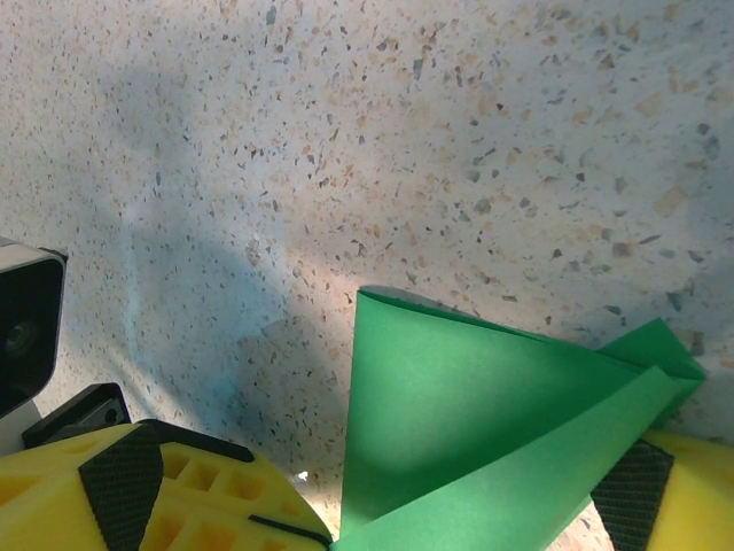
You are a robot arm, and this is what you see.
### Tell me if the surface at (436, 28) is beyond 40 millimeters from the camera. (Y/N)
Y

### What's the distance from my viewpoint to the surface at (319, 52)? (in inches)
The camera is 4.7 inches from the surface at (319, 52).

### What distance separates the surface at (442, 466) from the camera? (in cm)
About 11.3 centimeters from the camera.

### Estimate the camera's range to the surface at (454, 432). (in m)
About 0.110 meters.

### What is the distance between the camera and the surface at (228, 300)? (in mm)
Close to 166 millimeters.

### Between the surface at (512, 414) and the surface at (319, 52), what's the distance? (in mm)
Around 104 millimeters, point to point.

